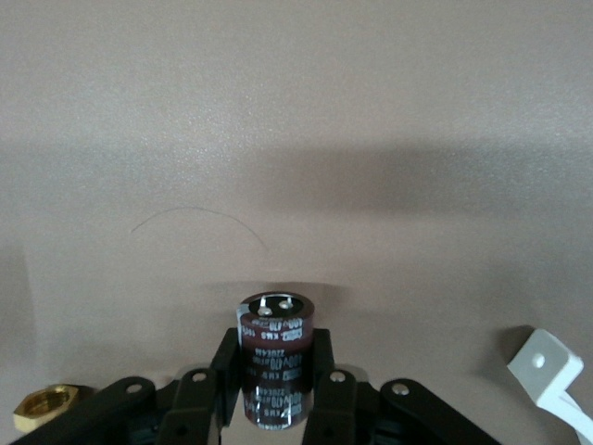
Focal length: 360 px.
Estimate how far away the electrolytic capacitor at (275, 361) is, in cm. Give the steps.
Real size ≈ 2.6 cm
Edges: (243, 361), (311, 361)
Apparent size = 311 − 243 = 68 px
Depth = focal length × real size / apparent size = 360 × 2.6 / 68 = 13.8 cm
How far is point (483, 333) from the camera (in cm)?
16.9
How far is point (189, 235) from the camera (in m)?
0.169
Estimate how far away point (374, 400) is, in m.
0.113
